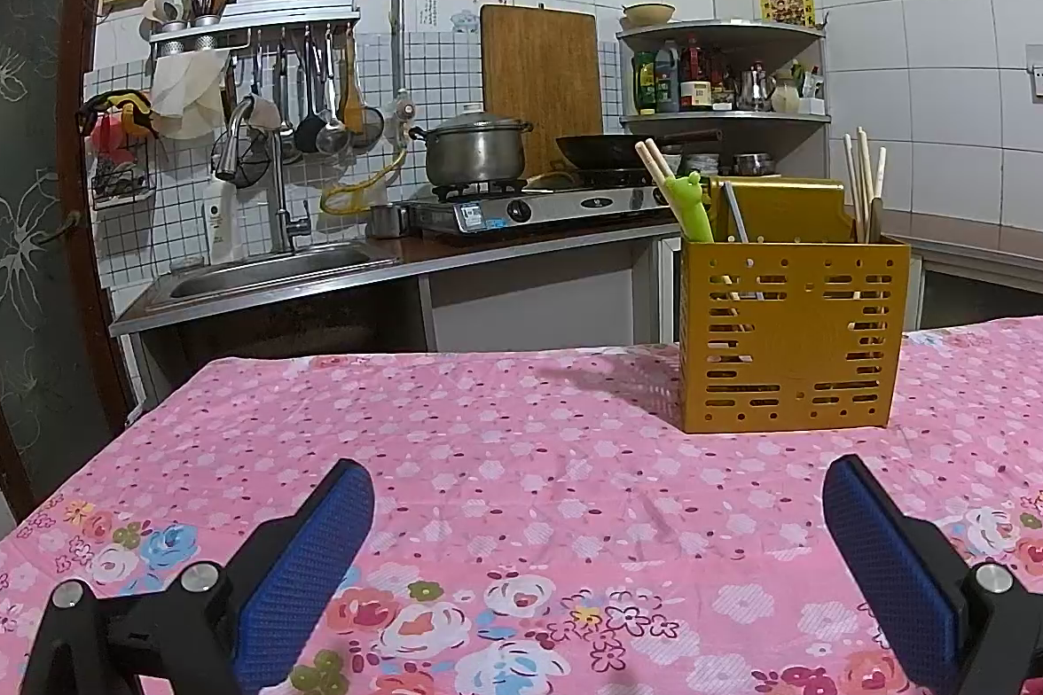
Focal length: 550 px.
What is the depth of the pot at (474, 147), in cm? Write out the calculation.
True size ≈ 23.3 cm
Edge pixels: (426, 148), (523, 140)
Size in pixels = √((523 − 426)² + (148 − 140)²) = 97 px
Depth = focal length × true size / size in pixels = 550 × 23.3 / 97 = 132.1 cm
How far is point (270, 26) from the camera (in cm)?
110.4
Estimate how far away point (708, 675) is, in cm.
17.2
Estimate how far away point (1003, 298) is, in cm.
95.0
